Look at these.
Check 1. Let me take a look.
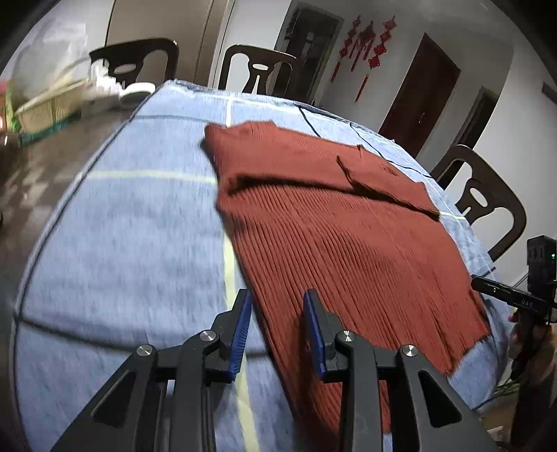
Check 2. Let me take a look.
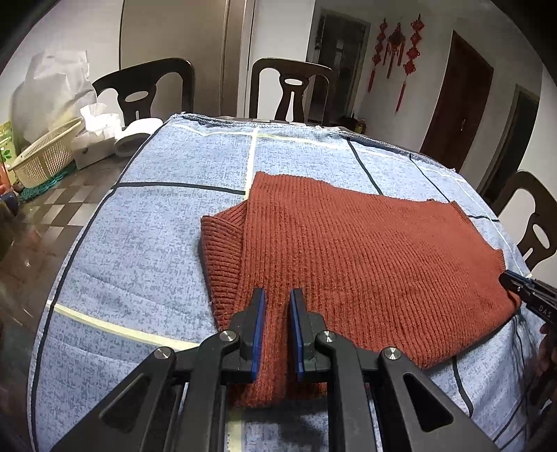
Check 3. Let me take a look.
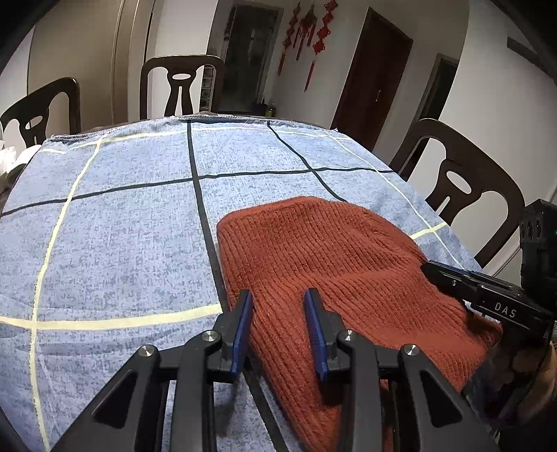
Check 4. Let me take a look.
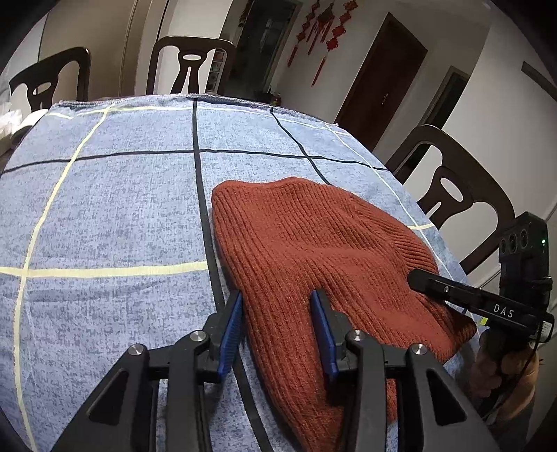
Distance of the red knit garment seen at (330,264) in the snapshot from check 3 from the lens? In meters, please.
0.147

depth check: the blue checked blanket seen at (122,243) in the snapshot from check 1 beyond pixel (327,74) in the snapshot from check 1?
No

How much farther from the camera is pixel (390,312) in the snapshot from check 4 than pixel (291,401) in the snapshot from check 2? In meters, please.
0.032

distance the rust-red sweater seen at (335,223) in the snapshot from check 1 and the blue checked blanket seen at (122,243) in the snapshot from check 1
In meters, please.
0.173

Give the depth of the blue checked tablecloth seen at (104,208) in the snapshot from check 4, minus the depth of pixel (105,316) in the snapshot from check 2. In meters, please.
0.035

